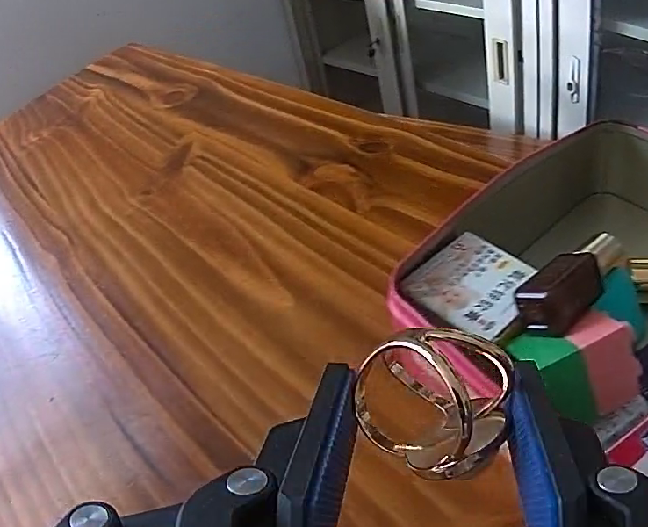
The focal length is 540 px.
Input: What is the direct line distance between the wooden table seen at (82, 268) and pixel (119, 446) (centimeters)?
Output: 16.3
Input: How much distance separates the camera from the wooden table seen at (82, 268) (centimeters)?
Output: 37.4
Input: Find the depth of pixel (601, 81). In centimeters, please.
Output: 93.1
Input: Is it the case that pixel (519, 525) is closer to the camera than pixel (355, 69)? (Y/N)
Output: Y.
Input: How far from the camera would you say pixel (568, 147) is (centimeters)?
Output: 26.6
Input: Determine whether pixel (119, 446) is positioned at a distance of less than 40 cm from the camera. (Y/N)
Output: Y.
